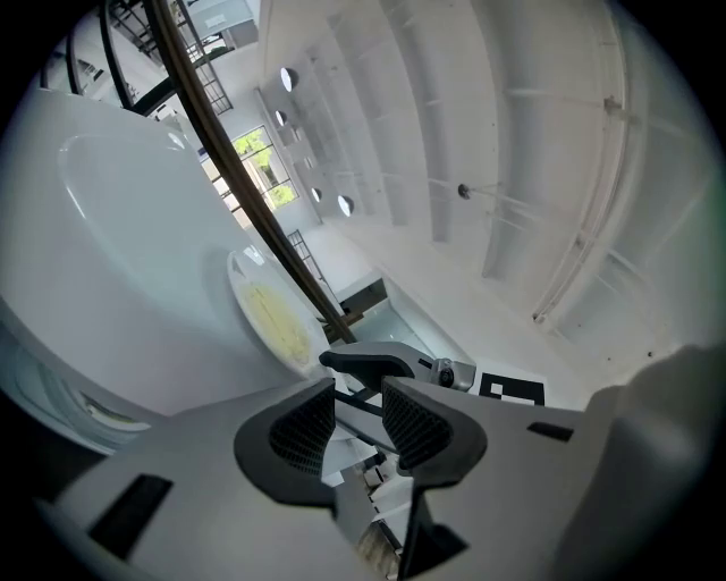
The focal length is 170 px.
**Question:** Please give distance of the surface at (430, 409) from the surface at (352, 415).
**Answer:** 10.6 cm

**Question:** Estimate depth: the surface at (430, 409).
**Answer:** 6.3 cm

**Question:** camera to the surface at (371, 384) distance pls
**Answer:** 18.2 cm

